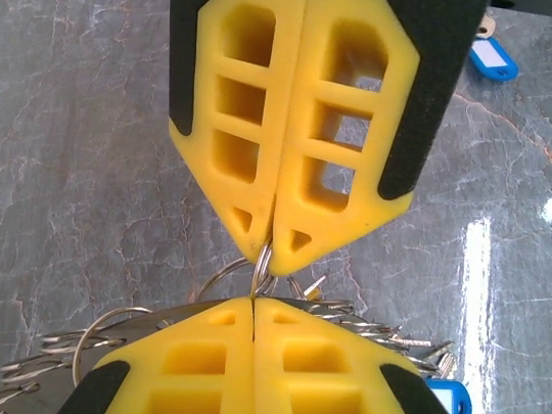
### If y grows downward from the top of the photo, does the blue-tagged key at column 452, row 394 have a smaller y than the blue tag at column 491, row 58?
no

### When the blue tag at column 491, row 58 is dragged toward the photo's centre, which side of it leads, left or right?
left

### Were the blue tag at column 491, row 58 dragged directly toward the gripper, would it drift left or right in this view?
left

